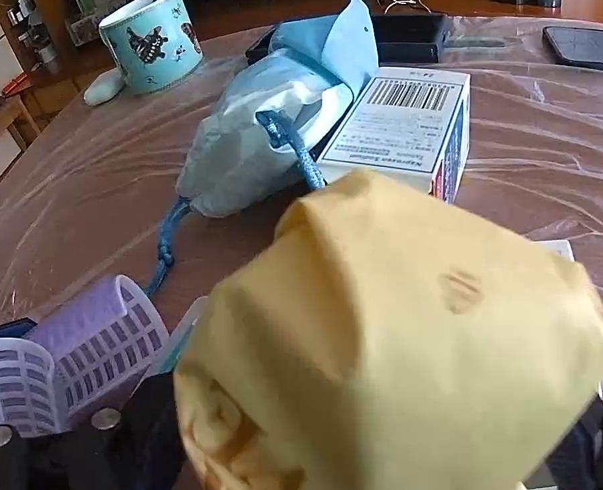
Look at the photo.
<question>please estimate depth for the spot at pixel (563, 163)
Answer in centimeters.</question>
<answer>I'd say 17.2 centimeters.</answer>
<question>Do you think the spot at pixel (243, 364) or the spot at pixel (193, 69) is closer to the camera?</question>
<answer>That would be the spot at pixel (243, 364).</answer>
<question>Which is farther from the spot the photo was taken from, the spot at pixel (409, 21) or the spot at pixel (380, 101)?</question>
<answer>The spot at pixel (409, 21) is deeper.</answer>
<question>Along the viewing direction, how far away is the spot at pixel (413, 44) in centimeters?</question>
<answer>The camera is 25.3 centimeters from the spot at pixel (413, 44).</answer>
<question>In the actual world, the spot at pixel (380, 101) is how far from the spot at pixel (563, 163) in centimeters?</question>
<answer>Looks like 9.9 centimeters.</answer>
